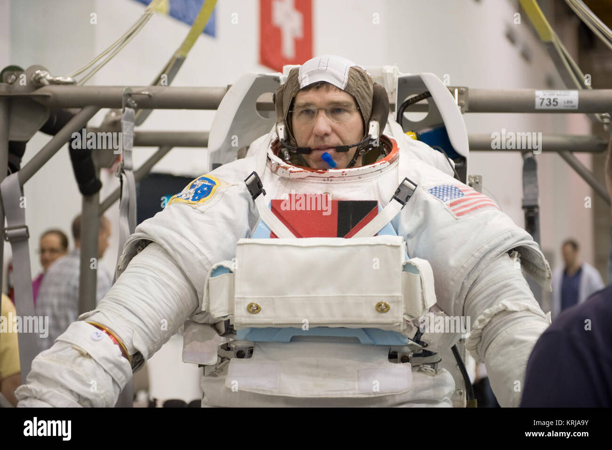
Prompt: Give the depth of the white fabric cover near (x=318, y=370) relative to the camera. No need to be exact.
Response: 183 cm.

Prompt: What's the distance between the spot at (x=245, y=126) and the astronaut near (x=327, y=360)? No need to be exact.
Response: 72 cm.

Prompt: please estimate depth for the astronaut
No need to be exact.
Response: 184 cm.

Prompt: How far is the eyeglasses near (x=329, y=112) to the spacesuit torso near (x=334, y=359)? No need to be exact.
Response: 54 cm.

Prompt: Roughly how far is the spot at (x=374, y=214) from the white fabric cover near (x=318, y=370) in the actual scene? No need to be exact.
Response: 32 cm.

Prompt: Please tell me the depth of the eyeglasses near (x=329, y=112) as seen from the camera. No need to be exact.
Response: 209 cm.

